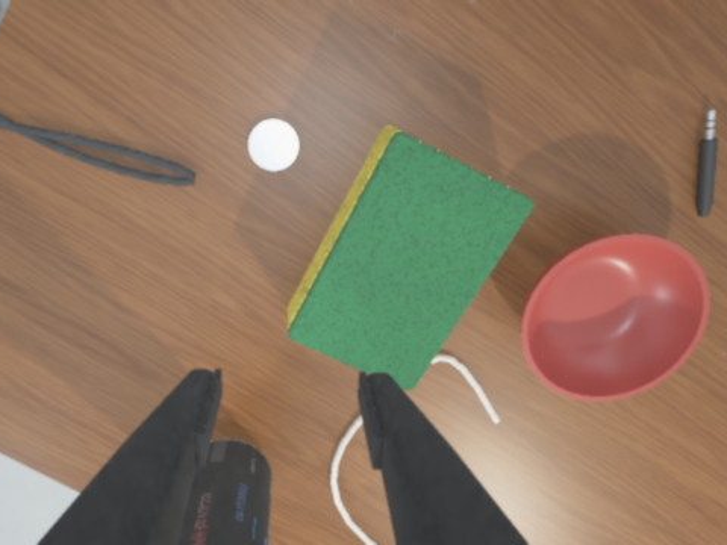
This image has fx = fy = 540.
The alignment correction needed for the plug near x=706, y=167 in the gripper's frame is twenty centimetres to the right and four centimetres up.
Getting the TCP in line with the sponge near x=403, y=259 takes five centimetres to the right and zero centimetres up.
Relative to the camera, the bowl near x=614, y=317 sits at a depth of thirty centimetres.
The lateral move that lines the hand up with the coin near x=273, y=144 is one centimetre to the left.
